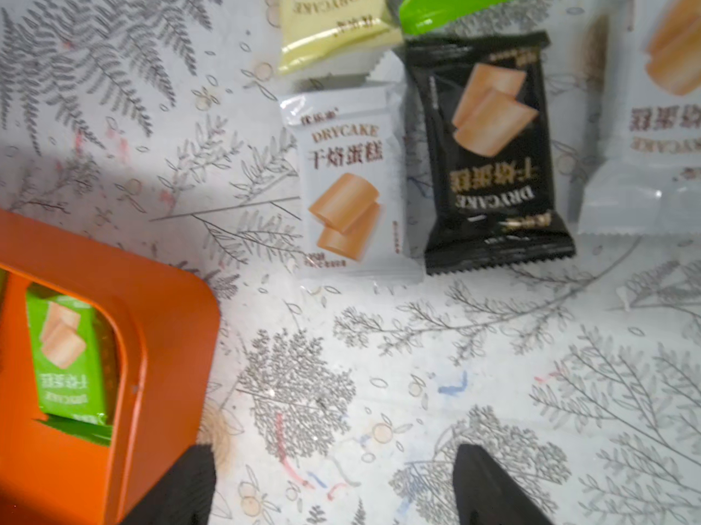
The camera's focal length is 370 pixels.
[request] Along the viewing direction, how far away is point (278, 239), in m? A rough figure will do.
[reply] 0.18 metres
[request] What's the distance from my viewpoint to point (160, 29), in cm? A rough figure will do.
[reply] 18 centimetres
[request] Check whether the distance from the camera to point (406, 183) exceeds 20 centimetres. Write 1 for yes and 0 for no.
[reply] 0
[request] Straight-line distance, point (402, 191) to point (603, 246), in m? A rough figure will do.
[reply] 0.08 metres
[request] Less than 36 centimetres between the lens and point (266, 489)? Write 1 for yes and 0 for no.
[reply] 1
